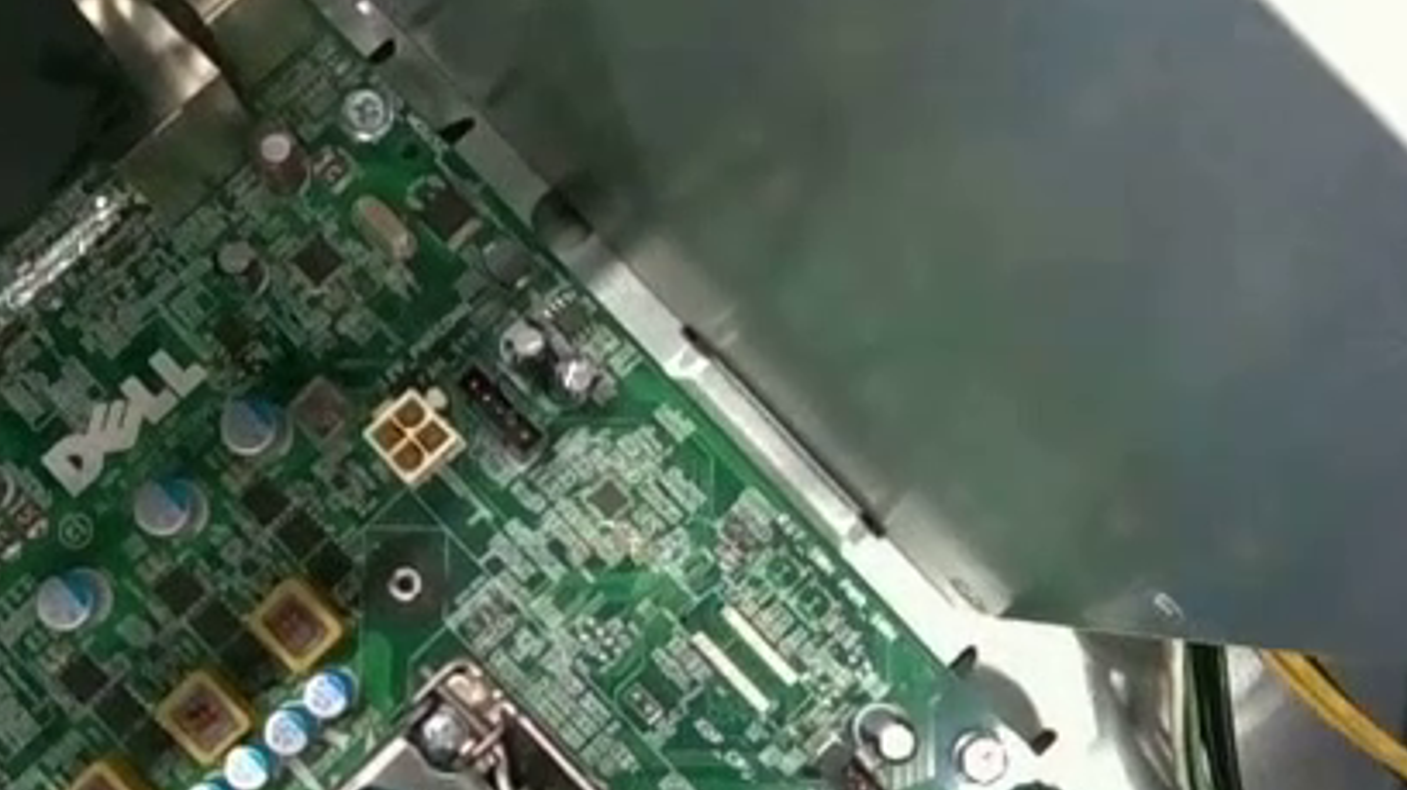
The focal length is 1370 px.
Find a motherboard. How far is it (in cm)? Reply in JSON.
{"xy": [263, 633], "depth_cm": 19.3}
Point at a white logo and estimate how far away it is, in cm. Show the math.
Position in the image: (77, 460)
Opposite edges: (55, 479), (182, 363)
Span in the image = sqrt((182 - 55)^2 + (479 - 363)^2) = 172 px
True span: about 2.5 cm
Depth = focal length * true span / span in the image = 1370 * 2.5 / 172 = 19.9 cm
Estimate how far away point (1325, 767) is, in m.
0.215
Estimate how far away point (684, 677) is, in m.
0.202
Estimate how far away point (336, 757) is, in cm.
19.9
